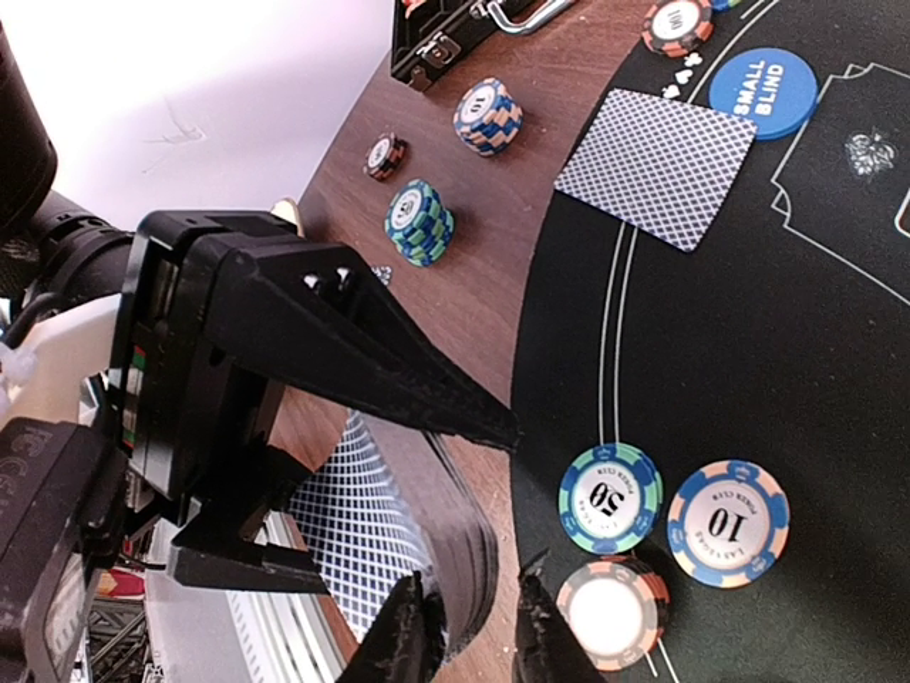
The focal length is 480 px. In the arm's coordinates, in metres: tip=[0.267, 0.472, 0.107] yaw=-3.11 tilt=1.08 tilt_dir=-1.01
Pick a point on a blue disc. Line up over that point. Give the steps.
Blue disc: at (765, 86)
Going straight down, the gripper lands at: (626, 571)
Error right in the image ≈ 0.099 m
Error up in the image ≈ 0.165 m
Image right, in the arm's axes = (cos(yaw), sin(yaw)) = (cos(-3.11), sin(-3.11)) = (-1.000, -0.032)
Image up, in the arm's axes = (-sin(yaw), cos(yaw)) = (0.032, -1.000)
Move = error right × image right + error up × image up = 0.099 × (-1.000, -0.032) + 0.165 × (0.032, -1.000) = (-0.094, -0.168) m
Goal = tip + move = (0.267, 0.472) + (-0.094, -0.168) = (0.173, 0.304) m
Distance to move = √((-0.094)² + (-0.168)²) = 0.193 m
Already lined up (within 0.02 m)? 0.193 ≥ 0.02, so no
